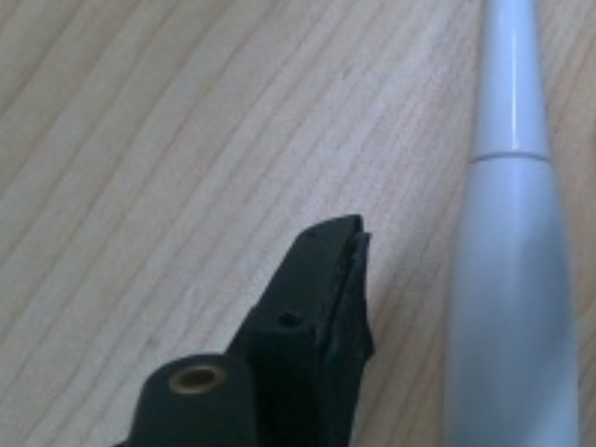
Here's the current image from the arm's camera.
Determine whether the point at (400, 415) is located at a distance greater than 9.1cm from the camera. Yes
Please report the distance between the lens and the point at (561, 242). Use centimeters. Roughly 12cm.
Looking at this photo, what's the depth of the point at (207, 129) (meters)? I'd estimate 0.15m.
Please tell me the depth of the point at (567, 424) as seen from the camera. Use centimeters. The depth is 11cm.
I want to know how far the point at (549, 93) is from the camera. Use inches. Somewhere near 5in.
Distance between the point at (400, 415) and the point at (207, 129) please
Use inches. The distance is about 3in.
